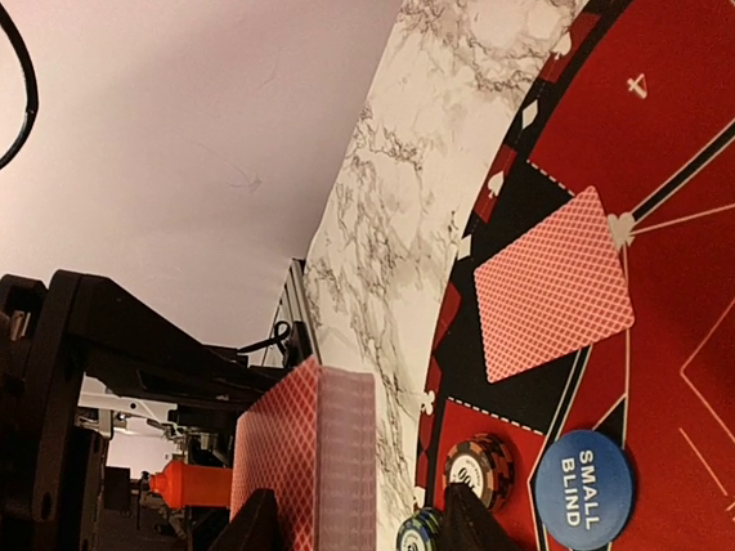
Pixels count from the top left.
### checking depth order, pixel [86, 197] or pixel [25, 16] nearer the camera?
pixel [25, 16]

### How far does pixel [399, 77] lie from the point of view of this shot in centimetres? Number only.
38.7

### How far is pixel [666, 54] from where the picture was taken in centimetres? Number only.
13.6

